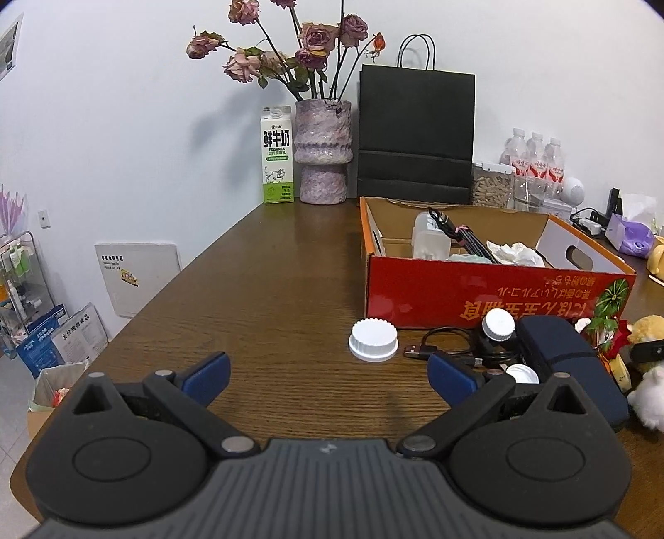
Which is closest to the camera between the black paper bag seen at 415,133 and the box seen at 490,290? The box
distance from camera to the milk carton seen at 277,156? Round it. 67 cm
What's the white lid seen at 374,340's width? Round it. 4 cm
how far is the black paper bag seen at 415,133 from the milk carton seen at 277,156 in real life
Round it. 32 cm
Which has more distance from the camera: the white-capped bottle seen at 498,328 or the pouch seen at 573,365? The white-capped bottle
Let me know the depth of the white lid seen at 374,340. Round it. 24 cm
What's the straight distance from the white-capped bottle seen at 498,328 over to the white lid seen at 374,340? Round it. 11 cm
